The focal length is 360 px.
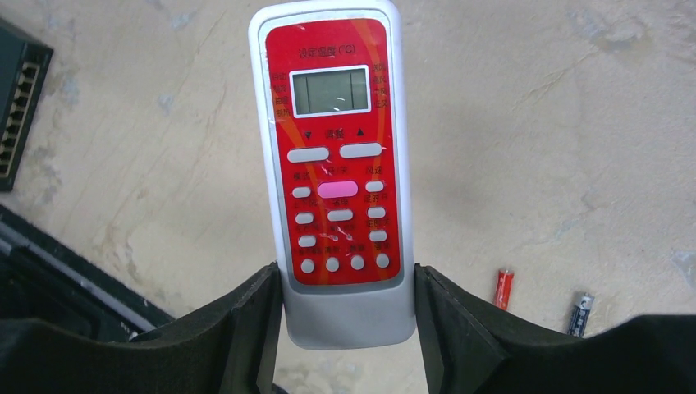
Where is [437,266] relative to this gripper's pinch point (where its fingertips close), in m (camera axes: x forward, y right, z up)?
(0.120, 0.064, -0.022)

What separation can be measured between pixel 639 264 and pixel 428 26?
8.54 inches

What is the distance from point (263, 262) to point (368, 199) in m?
0.199

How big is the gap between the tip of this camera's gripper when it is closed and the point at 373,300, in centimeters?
1.9

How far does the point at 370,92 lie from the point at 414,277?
0.071 m

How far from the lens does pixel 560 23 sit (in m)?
0.231

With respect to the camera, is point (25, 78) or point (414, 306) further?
point (25, 78)

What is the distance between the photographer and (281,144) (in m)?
0.126

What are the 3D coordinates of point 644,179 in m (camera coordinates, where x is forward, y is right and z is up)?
(0.229, 0.189, 0.015)

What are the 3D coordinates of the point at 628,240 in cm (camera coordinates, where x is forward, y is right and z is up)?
(23.5, 18.3, -2.6)

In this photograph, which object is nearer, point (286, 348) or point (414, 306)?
point (414, 306)

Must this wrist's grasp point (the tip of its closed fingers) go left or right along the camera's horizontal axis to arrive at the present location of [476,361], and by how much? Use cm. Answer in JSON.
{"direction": "right", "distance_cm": 2.7}

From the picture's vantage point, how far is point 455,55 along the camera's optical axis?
24.9 cm

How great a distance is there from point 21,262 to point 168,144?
216 mm

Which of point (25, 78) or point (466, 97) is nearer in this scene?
point (466, 97)

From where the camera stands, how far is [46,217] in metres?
0.360

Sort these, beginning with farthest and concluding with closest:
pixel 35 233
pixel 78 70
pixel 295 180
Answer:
1. pixel 35 233
2. pixel 78 70
3. pixel 295 180

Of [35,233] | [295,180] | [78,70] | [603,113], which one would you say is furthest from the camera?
[35,233]

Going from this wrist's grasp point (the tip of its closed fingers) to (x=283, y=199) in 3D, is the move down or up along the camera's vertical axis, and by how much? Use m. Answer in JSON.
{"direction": "up", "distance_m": 0.027}

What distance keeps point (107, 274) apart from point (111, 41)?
0.722 ft

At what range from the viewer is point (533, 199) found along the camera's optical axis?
0.247m

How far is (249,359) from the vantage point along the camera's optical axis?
0.090 meters

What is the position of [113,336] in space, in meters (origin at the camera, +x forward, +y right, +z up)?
(0.346, -0.237, -0.133)

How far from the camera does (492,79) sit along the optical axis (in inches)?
9.63

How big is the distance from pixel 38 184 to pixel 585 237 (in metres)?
0.495

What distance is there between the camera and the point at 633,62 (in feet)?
0.734

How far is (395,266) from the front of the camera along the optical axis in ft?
0.443
